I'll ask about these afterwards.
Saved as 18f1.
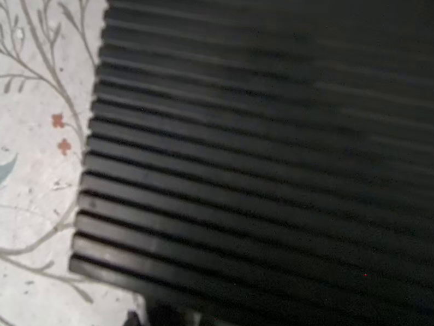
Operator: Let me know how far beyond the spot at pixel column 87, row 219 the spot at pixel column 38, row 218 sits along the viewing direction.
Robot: about 31 mm
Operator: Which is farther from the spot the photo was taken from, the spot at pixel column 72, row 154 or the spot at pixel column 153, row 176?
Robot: the spot at pixel column 72, row 154
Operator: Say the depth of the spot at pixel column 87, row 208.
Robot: about 67 mm
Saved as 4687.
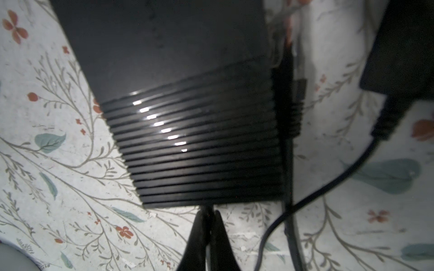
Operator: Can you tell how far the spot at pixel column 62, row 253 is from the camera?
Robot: about 168 mm
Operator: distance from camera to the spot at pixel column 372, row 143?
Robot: about 65 mm
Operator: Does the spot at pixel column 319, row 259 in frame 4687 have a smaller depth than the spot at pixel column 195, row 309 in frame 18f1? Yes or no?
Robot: no
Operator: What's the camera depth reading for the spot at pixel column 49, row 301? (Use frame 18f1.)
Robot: about 103 mm
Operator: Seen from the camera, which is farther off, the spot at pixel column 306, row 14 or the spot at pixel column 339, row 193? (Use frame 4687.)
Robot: the spot at pixel column 339, row 193
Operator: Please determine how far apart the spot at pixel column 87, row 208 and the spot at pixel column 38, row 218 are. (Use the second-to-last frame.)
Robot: about 40 mm
